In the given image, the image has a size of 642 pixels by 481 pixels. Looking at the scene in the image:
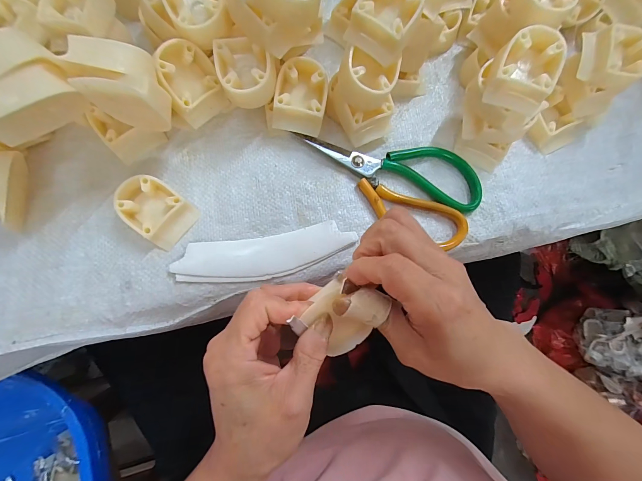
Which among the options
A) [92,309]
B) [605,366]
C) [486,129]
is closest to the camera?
[92,309]

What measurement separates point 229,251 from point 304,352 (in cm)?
12.3

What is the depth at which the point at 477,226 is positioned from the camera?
291mm

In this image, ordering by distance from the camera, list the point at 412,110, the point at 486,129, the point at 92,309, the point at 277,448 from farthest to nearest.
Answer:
the point at 412,110
the point at 486,129
the point at 92,309
the point at 277,448

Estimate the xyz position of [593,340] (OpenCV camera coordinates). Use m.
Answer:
(0.768, 0.283, 0.838)

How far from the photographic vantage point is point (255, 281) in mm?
264

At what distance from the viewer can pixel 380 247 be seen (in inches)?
6.73

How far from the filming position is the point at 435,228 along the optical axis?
28.8 cm

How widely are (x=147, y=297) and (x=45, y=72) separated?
0.173 m

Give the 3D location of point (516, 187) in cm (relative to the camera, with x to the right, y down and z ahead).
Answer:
(19.7, -5.3, 29.8)

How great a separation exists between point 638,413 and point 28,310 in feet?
4.074

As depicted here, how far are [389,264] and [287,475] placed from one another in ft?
0.705

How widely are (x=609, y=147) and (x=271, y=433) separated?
1.359 feet

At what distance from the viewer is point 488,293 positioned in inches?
17.42

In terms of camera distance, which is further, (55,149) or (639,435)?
(55,149)

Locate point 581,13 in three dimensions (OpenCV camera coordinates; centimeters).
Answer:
(29.1, -25.3, 33.1)

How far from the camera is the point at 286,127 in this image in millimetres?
276

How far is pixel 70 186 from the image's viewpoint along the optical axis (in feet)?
0.876

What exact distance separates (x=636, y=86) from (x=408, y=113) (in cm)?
24.7

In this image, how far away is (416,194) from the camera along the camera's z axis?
0.953ft

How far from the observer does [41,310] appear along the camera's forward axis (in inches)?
9.45

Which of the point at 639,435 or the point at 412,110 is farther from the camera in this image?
the point at 412,110

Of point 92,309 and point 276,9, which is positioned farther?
point 92,309
